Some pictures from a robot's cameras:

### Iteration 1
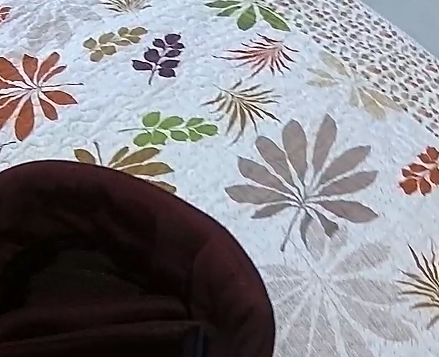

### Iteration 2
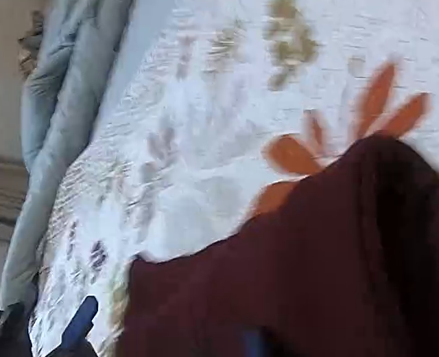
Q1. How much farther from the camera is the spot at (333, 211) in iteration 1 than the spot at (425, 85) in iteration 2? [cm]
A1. 28.3 cm

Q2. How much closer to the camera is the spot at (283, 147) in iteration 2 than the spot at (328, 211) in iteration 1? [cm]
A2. 18.8 cm

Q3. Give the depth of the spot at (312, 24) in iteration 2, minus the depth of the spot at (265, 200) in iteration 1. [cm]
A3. -19.7 cm

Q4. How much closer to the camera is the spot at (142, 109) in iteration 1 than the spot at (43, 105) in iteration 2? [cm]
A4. 76.4 cm

